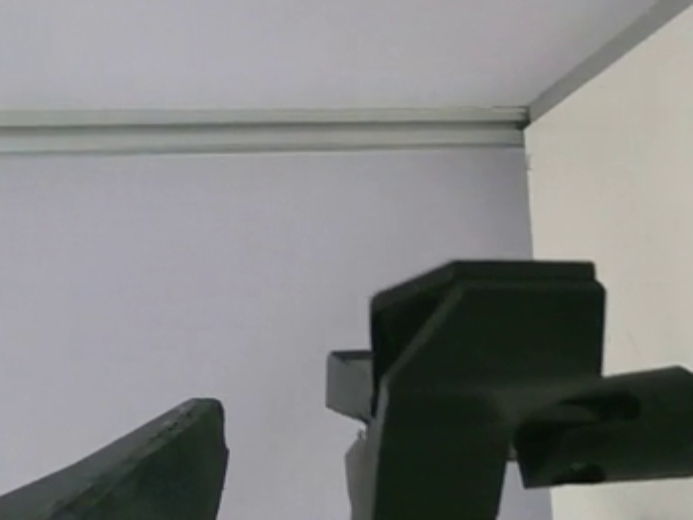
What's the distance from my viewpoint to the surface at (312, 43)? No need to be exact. I'd say 57 cm.
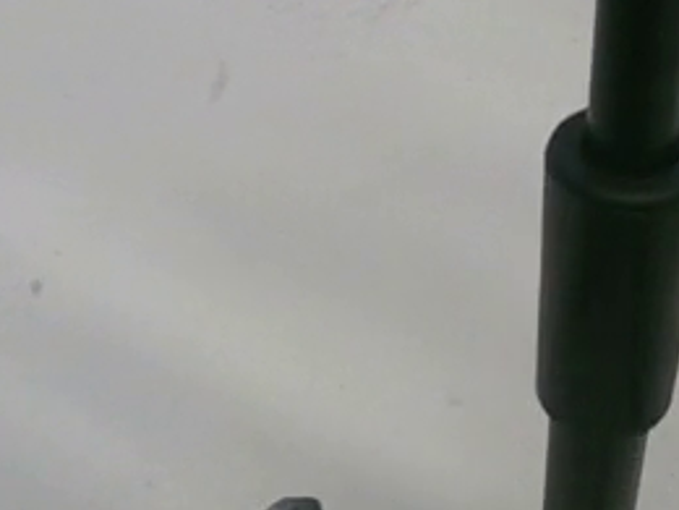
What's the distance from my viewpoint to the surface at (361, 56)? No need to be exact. I'd say 45 cm.
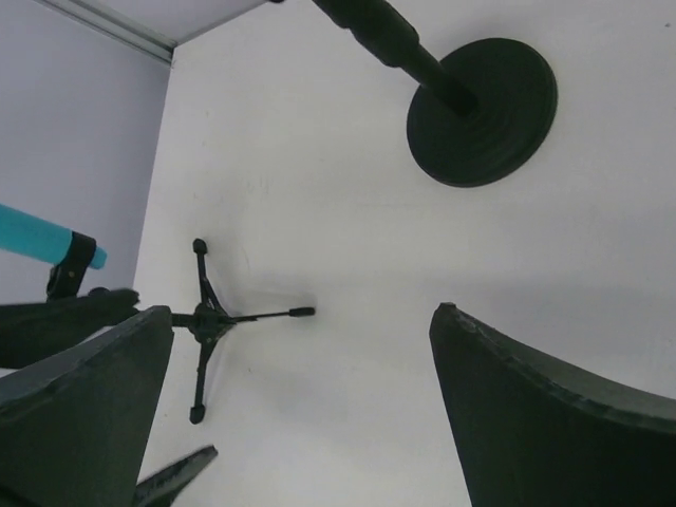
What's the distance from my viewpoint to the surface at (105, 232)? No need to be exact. I'd say 68 cm.
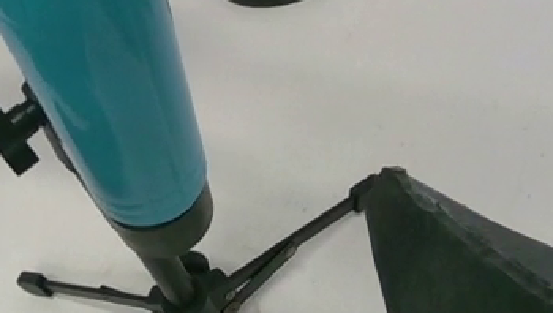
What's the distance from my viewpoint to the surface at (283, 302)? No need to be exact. I'd say 36 cm.
